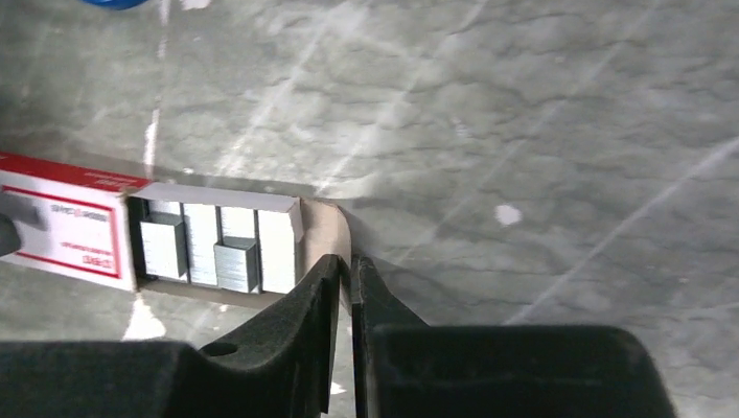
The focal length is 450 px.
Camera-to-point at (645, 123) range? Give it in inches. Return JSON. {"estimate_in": 4.8}
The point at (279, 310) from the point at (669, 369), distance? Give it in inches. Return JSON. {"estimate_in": 5.1}
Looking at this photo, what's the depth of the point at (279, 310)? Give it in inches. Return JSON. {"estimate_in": 3.8}
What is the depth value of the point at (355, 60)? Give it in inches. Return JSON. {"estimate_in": 5.1}
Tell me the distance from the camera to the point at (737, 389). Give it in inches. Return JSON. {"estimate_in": 5.7}
